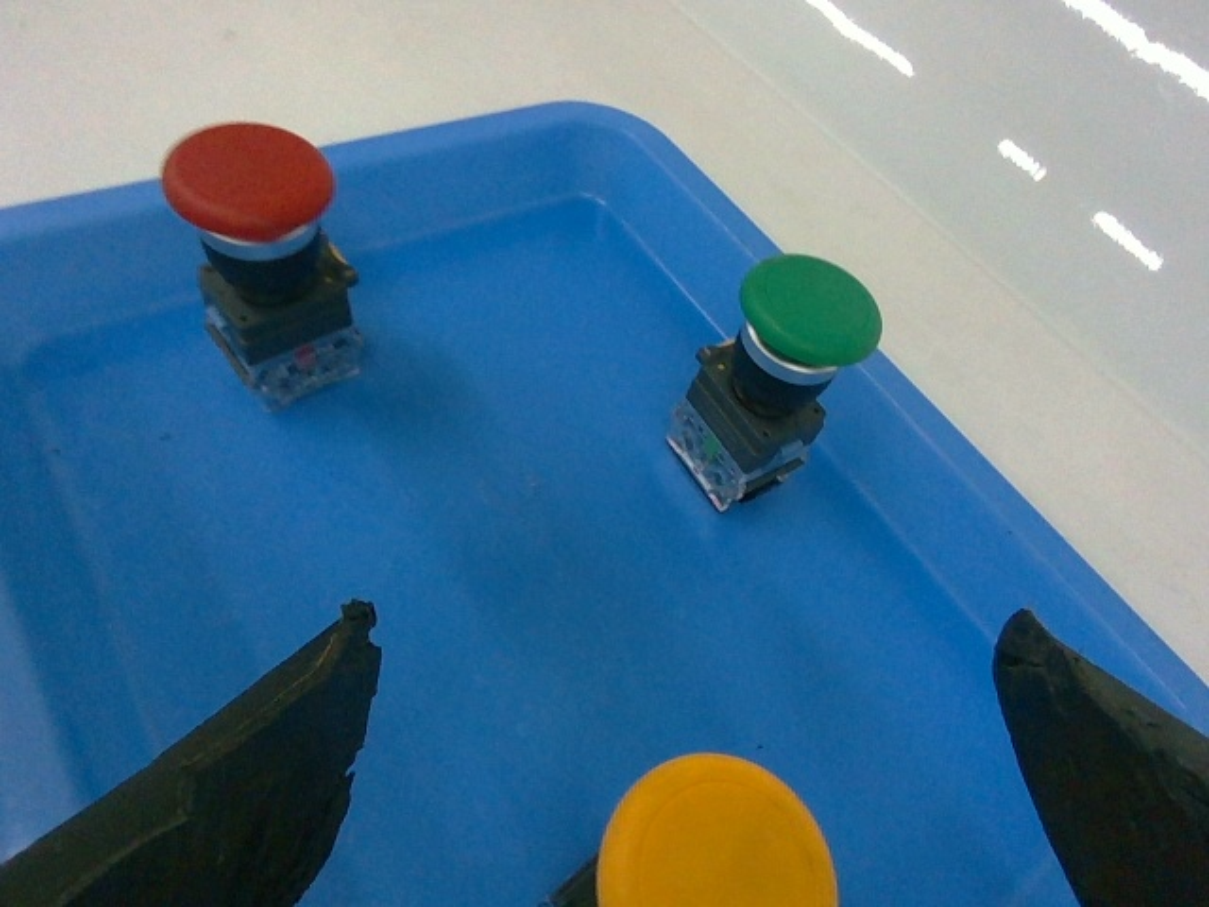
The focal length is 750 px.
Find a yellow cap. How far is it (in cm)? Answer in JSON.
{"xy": [711, 832], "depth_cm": 11.9}
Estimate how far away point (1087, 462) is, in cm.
30.3
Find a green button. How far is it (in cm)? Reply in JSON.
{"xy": [813, 312], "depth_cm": 19.5}
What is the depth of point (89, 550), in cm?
19.6
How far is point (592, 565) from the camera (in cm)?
22.5
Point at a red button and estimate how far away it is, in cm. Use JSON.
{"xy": [246, 180], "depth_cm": 17.9}
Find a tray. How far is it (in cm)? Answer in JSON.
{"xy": [586, 628], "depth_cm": 21.4}
